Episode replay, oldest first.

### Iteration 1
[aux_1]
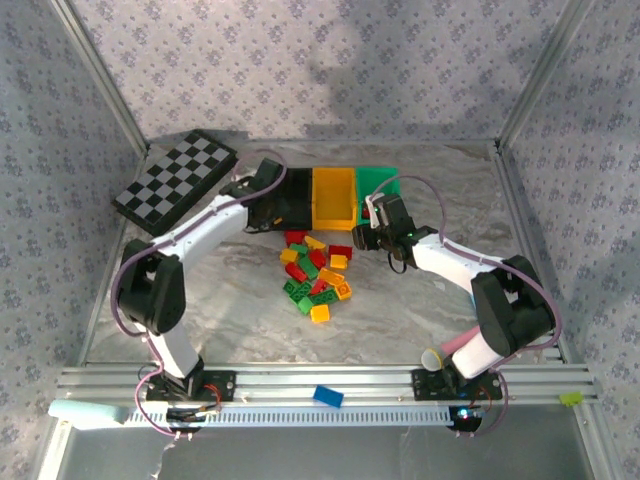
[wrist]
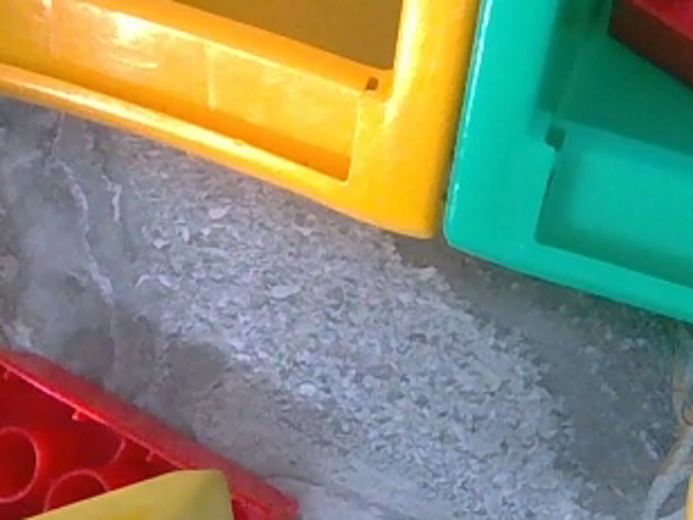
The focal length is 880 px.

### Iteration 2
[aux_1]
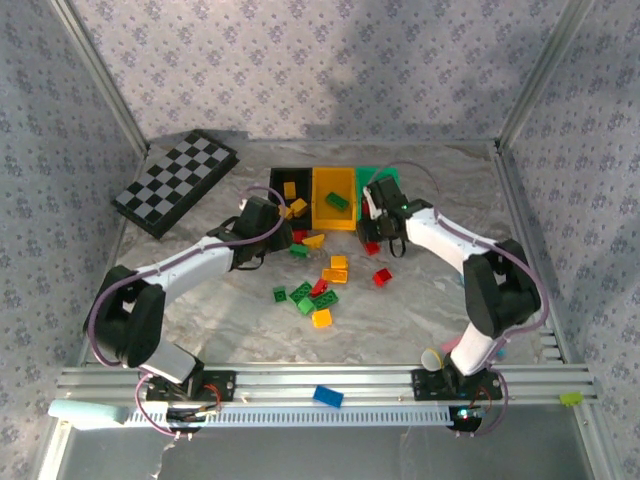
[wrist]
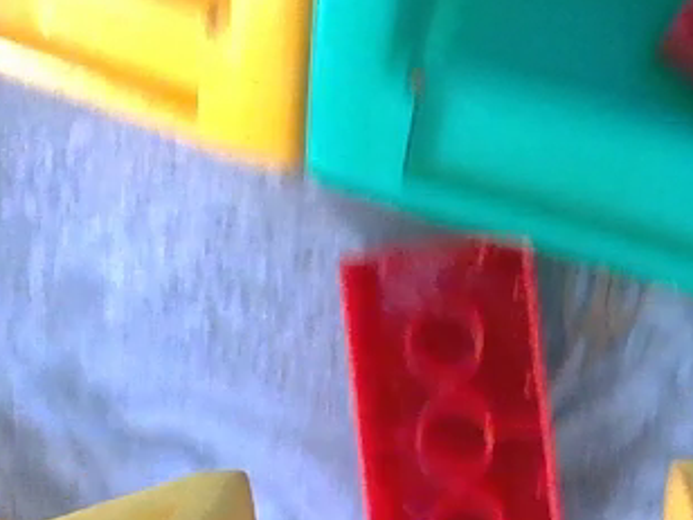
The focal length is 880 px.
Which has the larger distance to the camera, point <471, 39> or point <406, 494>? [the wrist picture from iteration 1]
point <406, 494>

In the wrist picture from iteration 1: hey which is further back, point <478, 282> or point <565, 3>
point <478, 282>

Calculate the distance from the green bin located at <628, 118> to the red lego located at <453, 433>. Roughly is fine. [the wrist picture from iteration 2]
~6 centimeters

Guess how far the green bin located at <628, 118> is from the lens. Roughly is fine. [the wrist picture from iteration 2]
~12 centimeters

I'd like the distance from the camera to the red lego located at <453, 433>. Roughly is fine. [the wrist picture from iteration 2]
~15 centimeters

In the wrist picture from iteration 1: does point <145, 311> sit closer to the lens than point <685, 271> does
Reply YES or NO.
NO

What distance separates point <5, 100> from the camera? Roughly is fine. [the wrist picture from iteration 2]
~18 centimeters

